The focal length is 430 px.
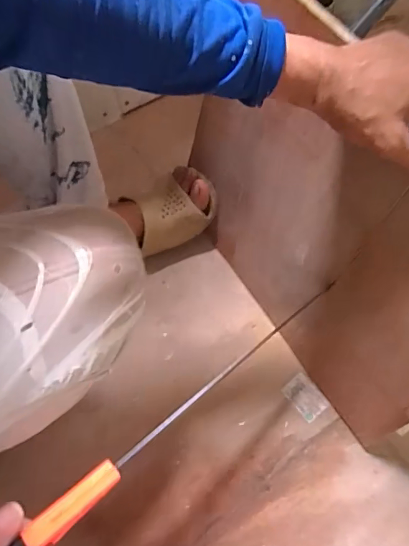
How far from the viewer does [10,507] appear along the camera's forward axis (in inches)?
13.99

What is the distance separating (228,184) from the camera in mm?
634

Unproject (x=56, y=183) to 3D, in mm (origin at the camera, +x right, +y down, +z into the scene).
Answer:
(-170, -104, 517)

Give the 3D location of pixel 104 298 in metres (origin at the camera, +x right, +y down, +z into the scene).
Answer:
(-0.079, 0.022, 0.353)

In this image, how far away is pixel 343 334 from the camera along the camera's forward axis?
502mm

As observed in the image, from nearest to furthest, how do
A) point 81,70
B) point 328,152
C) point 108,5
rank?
point 108,5 < point 81,70 < point 328,152

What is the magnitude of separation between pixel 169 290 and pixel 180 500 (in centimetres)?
29.9

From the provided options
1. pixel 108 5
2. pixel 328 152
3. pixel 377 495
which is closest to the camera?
pixel 108 5

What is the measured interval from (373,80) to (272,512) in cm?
51.3

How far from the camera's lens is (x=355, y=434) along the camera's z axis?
552 mm

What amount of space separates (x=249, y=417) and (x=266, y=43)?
46.5 centimetres

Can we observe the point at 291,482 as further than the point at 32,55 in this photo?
Yes

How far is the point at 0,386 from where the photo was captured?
0.324 metres

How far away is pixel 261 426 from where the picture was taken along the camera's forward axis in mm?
587

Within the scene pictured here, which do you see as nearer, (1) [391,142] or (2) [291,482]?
(1) [391,142]

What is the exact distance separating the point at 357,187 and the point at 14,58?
312mm

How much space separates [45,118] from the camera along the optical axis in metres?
0.465

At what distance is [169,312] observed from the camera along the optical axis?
66.0 centimetres

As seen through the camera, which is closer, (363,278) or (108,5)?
(108,5)

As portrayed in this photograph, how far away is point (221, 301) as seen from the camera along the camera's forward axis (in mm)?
659

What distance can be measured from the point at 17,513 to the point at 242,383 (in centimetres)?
32.1

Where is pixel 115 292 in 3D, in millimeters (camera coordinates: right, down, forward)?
(-72, 16, 359)

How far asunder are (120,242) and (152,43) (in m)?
0.151
